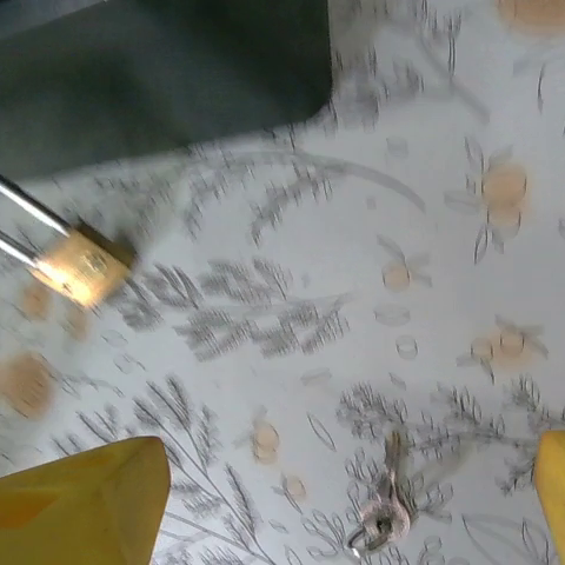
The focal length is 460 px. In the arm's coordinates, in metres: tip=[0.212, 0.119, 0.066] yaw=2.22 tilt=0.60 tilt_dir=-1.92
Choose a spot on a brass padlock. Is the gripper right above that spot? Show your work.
Brass padlock: at (86, 265)
Where the gripper would land: (412, 403)
Gap right in the picture: about -0.116 m
Gap up in the picture: about 0.048 m
Picture right, in the arm's axes = (cos(yaw), sin(yaw)) = (cos(2.22), sin(2.22)) = (-0.605, 0.797)
Picture up, in the arm's axes = (-sin(yaw), cos(yaw)) = (-0.797, -0.605)
Move = gap right * picture right + gap up * picture up = -0.116 * (-0.605, 0.797) + 0.048 * (-0.797, -0.605) = (0.032, -0.121) m
New position = tip + move = (0.212, 0.119) + (0.032, -0.121) = (0.244, -0.002) m
Length of the move = sqrt(0.032^2 + (-0.121)^2) = 0.125 m
Lined up (within 0.02 m)? 0.125 >= 0.02, so no
